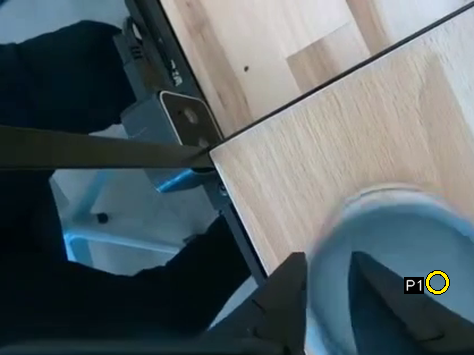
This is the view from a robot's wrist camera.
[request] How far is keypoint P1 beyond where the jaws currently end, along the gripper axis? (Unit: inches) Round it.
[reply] 1 in.
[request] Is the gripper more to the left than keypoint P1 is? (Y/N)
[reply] Y
